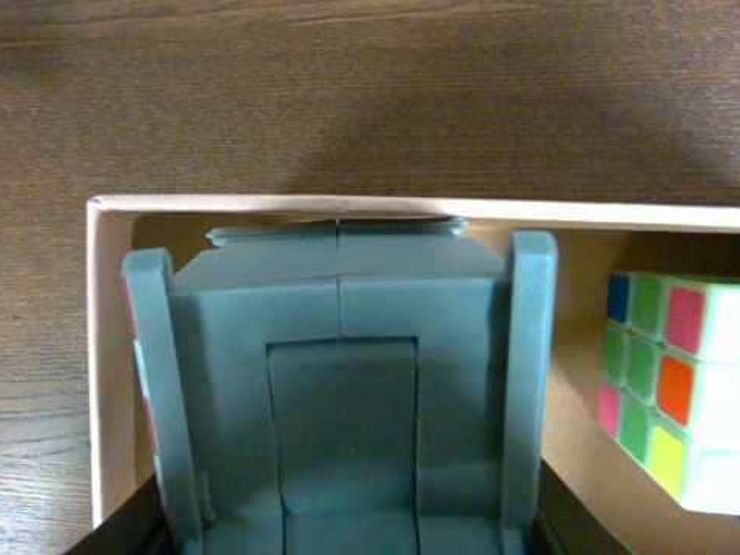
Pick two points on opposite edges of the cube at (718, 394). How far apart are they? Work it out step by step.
Real size ≈ 2.0 cm
Opposite edges: (710, 441), (724, 363)
Size in pixels = √((724 - 710)² + (441 - 363)²) = 79 px
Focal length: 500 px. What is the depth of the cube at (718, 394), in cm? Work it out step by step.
Depth = focal length · real size / size in pixels = 500 · 2.0 / 79 = 12.7 cm
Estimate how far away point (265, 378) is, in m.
0.067
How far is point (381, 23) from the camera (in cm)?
17.8
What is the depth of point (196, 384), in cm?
6.6
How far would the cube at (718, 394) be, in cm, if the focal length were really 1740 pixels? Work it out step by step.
Depth = focal length · real size / size in pixels = 1740 · 2.0 / 79 = 44.1 cm
